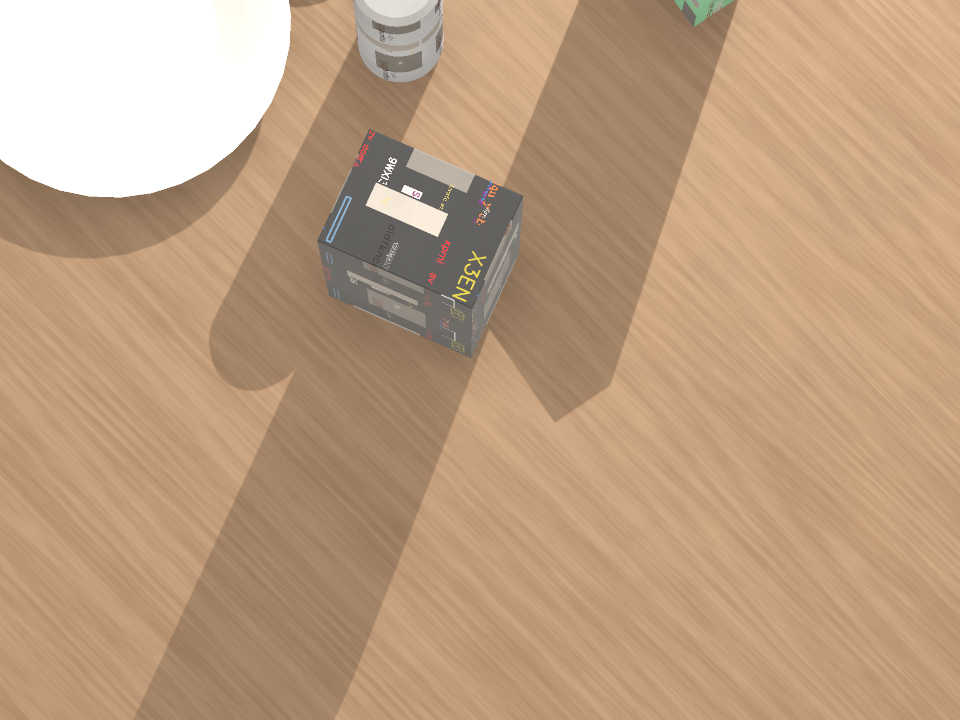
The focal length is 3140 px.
[INFO] range to the box located at (x=420, y=242): 5.8 feet
[INFO] depth at the spot at pixel (x=258, y=20): 6.4 feet
[INFO] the spot at pixel (x=326, y=256) camera range: 5.9 feet
[INFO] the spot at pixel (x=97, y=38) camera distance: 6.4 feet
[INFO] sensor-to-spot at pixel (x=248, y=518) distance: 6.2 feet
